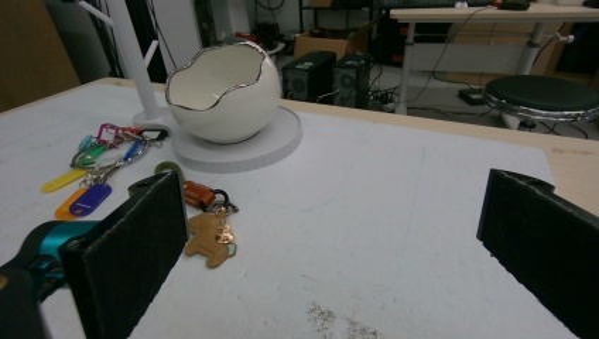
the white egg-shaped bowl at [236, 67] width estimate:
12 centimetres.
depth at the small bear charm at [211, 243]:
25 centimetres.
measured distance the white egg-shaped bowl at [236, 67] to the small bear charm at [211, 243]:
23 centimetres.
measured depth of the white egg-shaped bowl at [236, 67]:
39 centimetres.
